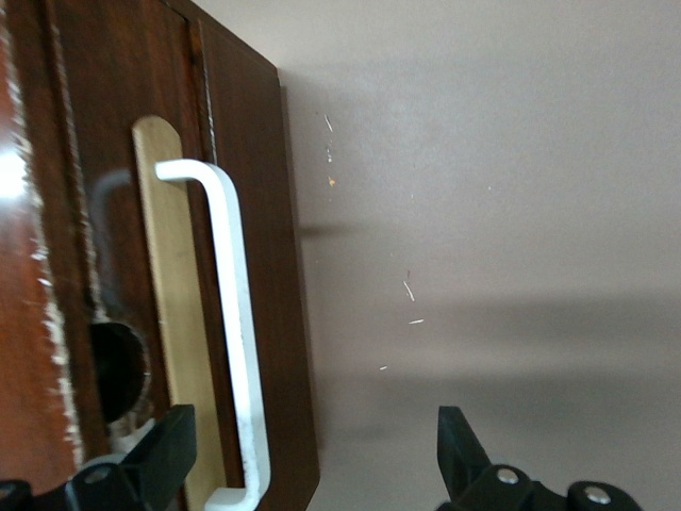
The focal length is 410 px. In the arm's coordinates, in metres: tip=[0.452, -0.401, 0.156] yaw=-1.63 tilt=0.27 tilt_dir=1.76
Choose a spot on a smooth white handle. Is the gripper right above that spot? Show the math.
Smooth white handle: at (235, 341)
Going straight down, the gripper lands at: (386, 307)
Gap right in the image ≈ -0.040 m
Gap up in the image ≈ 0.026 m (measured in the arm's xy plane; from this camera angle, the point appears below the landing spot)
Image right, in the arm's axes = (cos(yaw), sin(yaw)) = (cos(-1.63), sin(-1.63)) = (-0.059, -0.998)
Image up, in the arm's axes = (-sin(yaw), cos(yaw)) = (0.998, -0.059)
Move = gap right × image right + gap up × image up = -0.040 × (-0.059, -0.998) + 0.026 × (0.998, -0.059) = (0.028, 0.038) m
Target = tip + move = (0.452, -0.401) + (0.028, 0.038) = (0.480, -0.363) m
Distance to move = √(0.028² + 0.038²) = 0.047 m
Lined up (within 0.02 m)? 0.047 ≥ 0.02, so no
